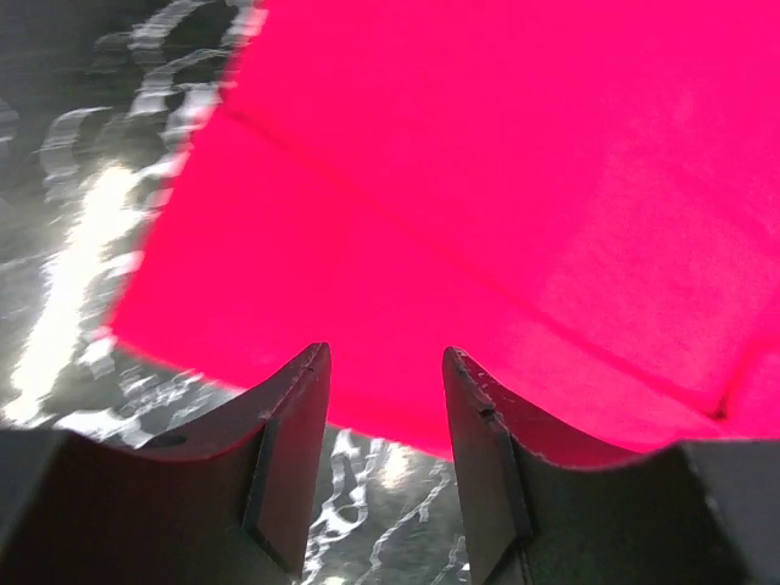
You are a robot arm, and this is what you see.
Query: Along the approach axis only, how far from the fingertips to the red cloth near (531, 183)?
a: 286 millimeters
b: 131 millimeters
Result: b
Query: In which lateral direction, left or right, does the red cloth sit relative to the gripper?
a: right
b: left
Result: a
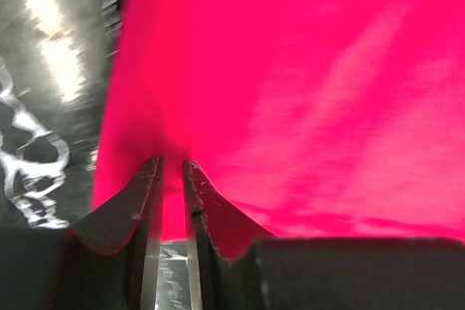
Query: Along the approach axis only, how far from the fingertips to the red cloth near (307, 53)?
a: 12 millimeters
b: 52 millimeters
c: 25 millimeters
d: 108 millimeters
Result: c
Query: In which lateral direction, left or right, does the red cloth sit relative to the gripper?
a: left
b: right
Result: b
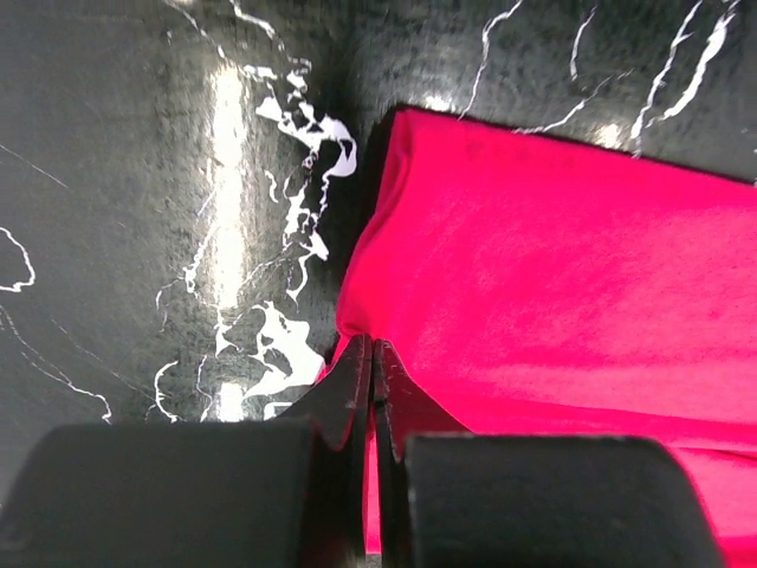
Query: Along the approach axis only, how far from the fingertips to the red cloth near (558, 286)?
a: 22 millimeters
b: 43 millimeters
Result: a
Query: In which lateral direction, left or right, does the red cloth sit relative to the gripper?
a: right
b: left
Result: a
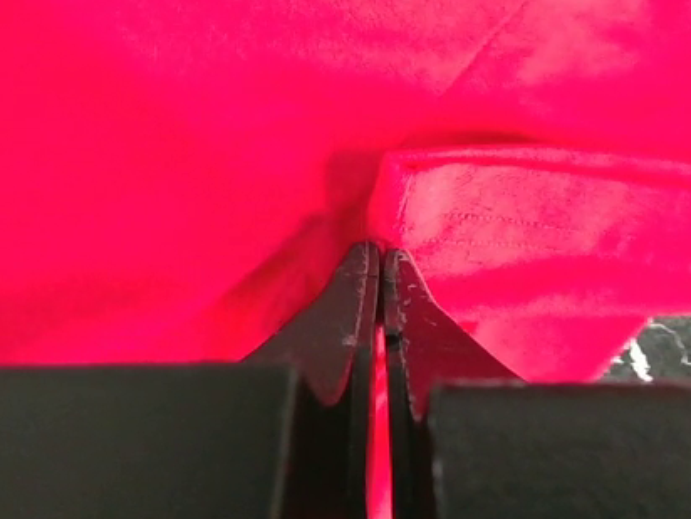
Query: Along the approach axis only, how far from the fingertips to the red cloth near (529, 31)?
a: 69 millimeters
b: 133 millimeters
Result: a
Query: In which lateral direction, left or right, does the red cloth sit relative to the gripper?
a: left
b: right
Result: b
